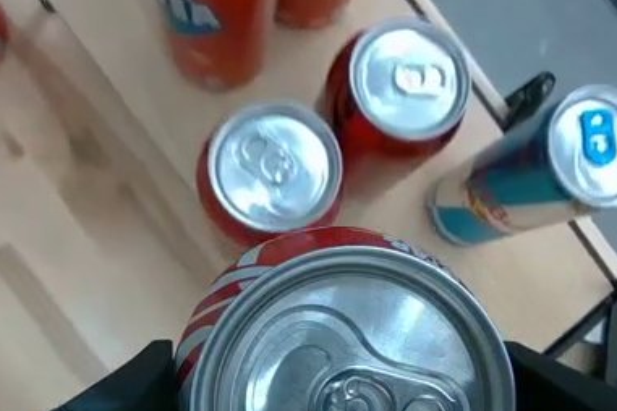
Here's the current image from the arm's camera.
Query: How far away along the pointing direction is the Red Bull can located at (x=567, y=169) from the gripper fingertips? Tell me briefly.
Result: Something like 12.7 centimetres.
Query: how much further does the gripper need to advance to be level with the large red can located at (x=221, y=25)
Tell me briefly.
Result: 18.6 centimetres ahead.
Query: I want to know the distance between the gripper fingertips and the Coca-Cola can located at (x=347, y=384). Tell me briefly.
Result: About 2.2 centimetres.
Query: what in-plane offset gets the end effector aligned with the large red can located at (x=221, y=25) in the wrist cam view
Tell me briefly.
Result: Adjust 5.0 centimetres left and 8.2 centimetres up.
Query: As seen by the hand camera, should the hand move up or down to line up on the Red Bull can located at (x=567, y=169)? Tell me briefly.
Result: Up from the camera's view.
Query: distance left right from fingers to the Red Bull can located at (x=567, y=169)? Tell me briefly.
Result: About 10.0 centimetres right.
